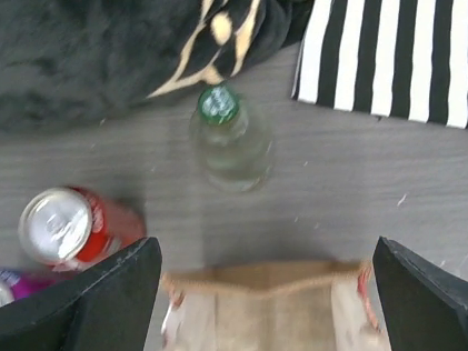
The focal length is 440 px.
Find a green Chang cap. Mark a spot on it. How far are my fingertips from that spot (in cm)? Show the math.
Where the fingertips would meet: at (265, 248), depth ~ 14.9 cm
Green Chang cap: at (217, 101), depth ~ 27.7 cm
Forward = object depth - fingertip depth = 27.7 - 14.9 = 12.8 cm
Right of the fingertips ~ -3.2 cm
Down from the fingertips ~ -7.8 cm
Total distance = sqrt(forward**2 + right**2 + down**2) = sqrt(12.8**2 + (-3.2)**2 + (-7.8)**2) = 15.3 cm
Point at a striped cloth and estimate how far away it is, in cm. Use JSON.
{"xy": [425, 32], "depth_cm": 45.6}
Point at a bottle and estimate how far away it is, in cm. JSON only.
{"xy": [231, 136], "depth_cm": 29.9}
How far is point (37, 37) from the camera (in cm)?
27.5
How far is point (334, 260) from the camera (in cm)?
42.5
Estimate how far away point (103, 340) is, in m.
0.103
